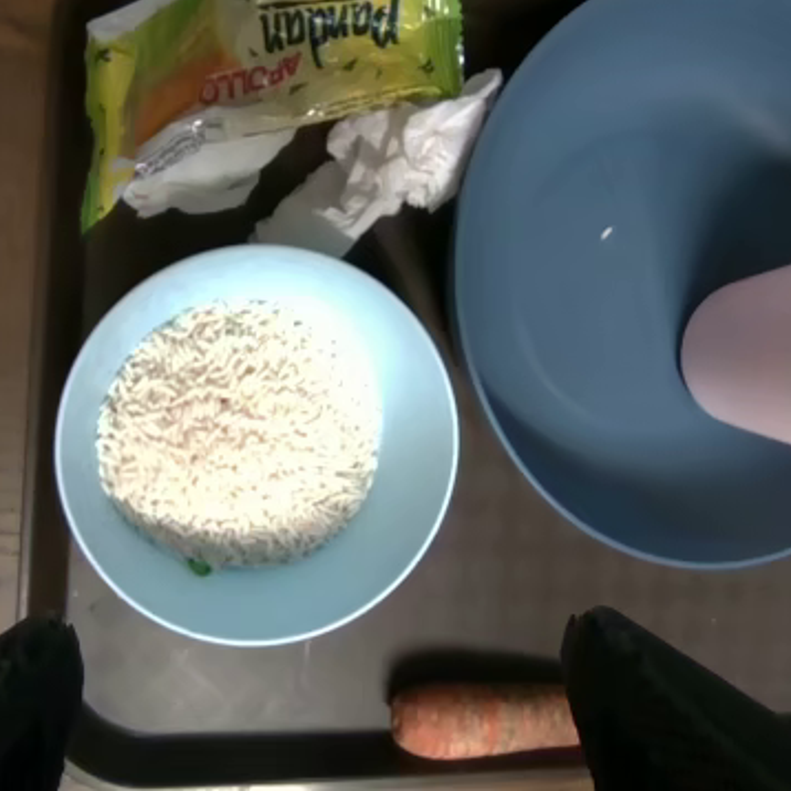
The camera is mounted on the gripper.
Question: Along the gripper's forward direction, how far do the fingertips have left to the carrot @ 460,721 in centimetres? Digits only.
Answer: 11

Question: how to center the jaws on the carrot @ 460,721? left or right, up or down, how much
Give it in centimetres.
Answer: 5 to the right and 15 down

